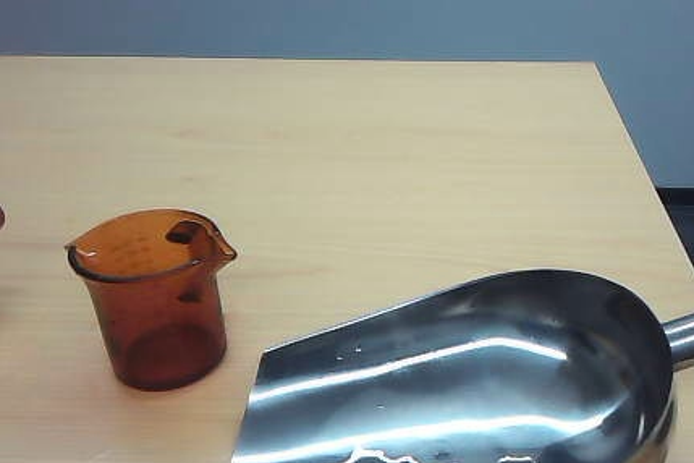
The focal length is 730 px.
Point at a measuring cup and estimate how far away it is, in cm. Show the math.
Position in the image: (149, 324)
Edges: (133, 212), (201, 376)
Apparent size = √((201 - 133)² + (376 - 212)²) = 178 px
Physical size ≈ 8.0 cm
Depth = focal length · physical size / apparent size = 730 · 8.0 / 178 = 32.8 cm
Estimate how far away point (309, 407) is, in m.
0.292
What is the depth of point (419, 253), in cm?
42.6
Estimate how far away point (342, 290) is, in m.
0.393
